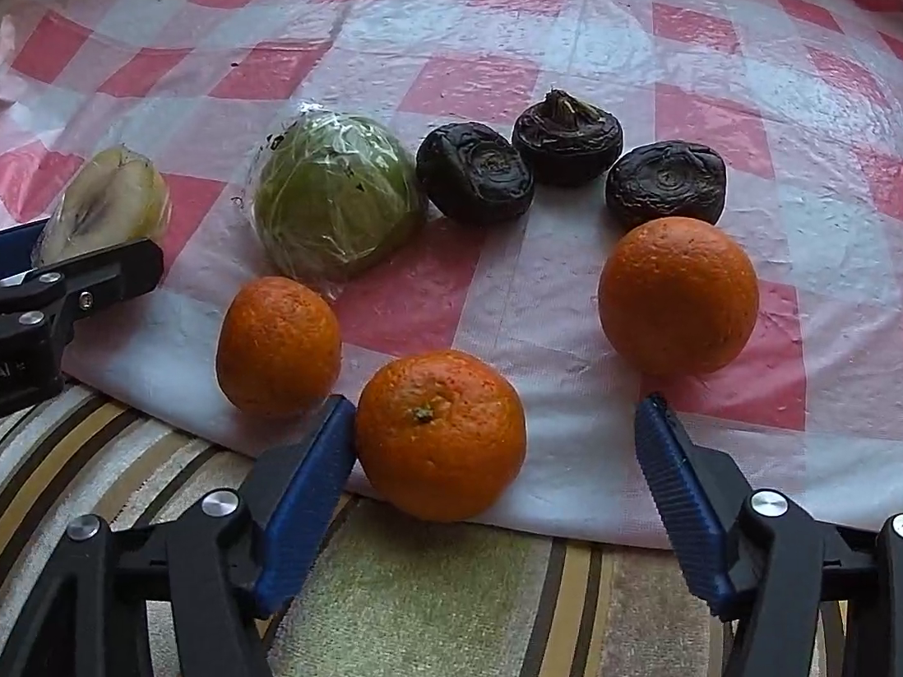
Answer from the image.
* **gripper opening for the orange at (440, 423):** 38 mm
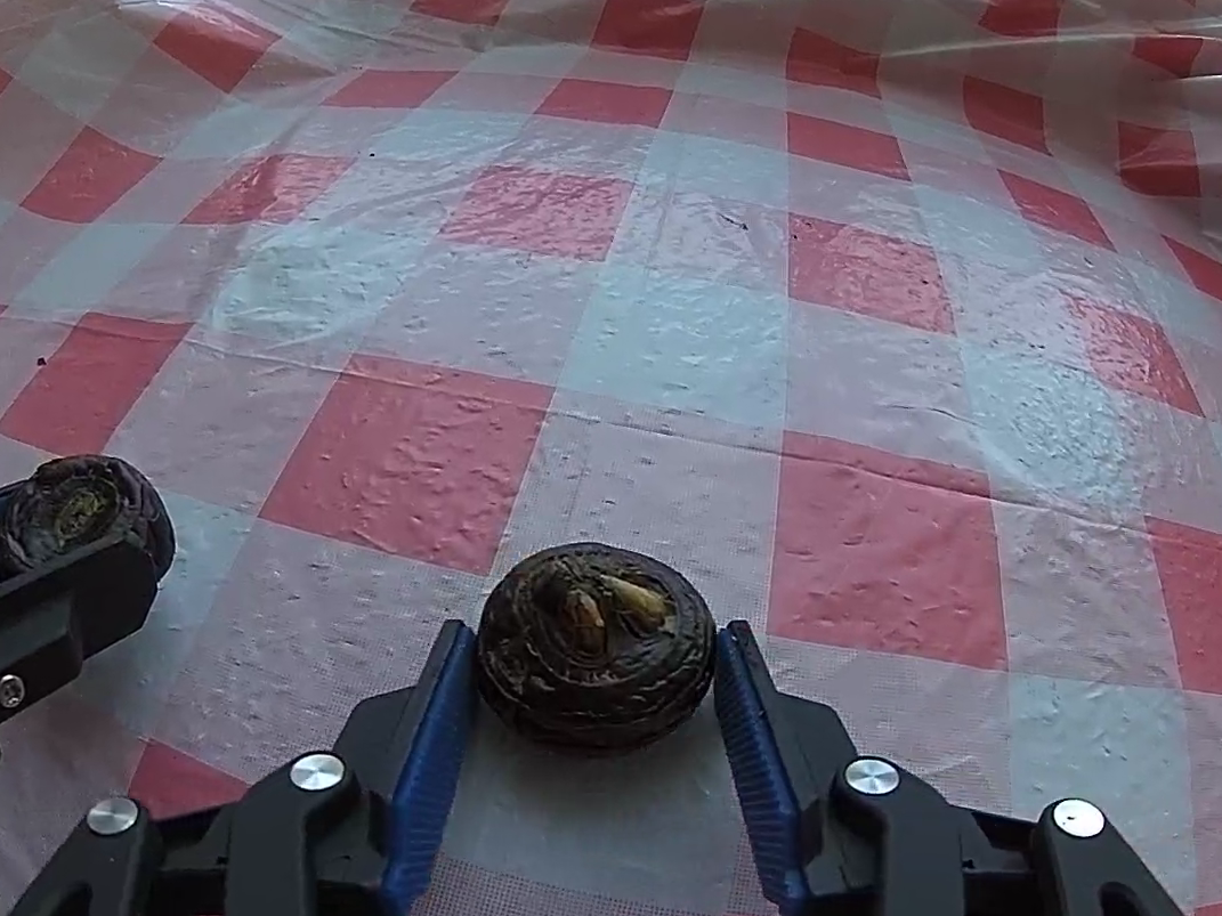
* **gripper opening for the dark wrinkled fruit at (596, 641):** 39 mm
